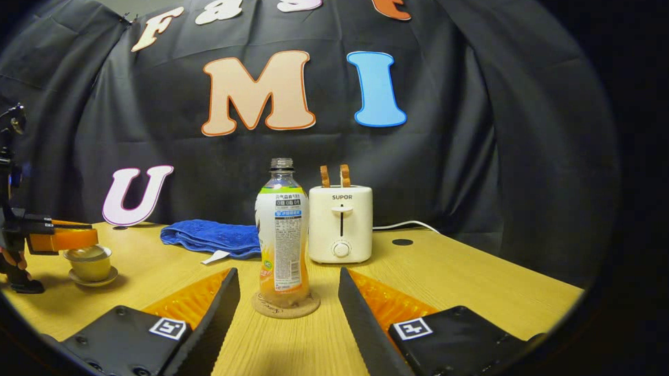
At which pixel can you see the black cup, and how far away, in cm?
not in this picture
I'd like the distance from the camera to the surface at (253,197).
approx. 74.1 centimeters
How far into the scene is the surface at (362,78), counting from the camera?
approx. 68.4 centimeters
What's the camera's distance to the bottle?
approx. 24.3 centimeters
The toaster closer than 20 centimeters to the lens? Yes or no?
no
